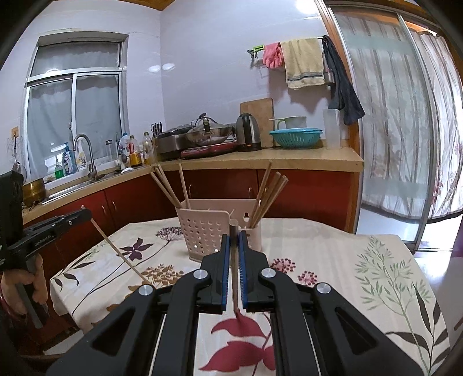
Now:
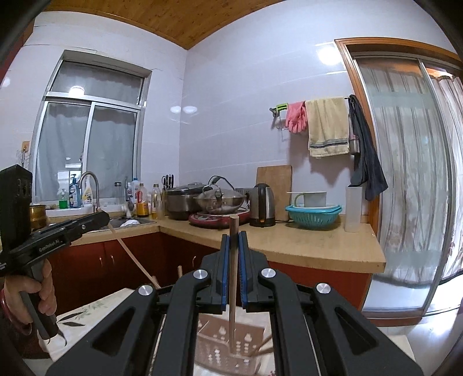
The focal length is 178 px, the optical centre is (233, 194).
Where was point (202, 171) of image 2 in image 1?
[188, 114]
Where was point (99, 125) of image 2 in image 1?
[83, 93]
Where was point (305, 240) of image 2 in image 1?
[288, 153]
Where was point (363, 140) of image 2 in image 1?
[337, 72]
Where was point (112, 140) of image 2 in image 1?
[97, 104]
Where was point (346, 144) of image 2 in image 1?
[322, 76]
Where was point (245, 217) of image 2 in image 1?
[233, 145]
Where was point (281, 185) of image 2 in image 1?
[264, 116]
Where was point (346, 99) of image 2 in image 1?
[320, 39]
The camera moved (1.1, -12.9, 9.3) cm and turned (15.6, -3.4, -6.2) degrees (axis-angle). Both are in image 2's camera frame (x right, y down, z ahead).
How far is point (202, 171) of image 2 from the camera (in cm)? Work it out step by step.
In image 1: (188, 114)
Lens distortion: too large to triangulate
Estimated depth: about 156.0 cm
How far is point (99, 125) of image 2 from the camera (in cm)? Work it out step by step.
In image 1: (83, 93)
Lens distortion: too large to triangulate
Estimated depth: about 122.9 cm
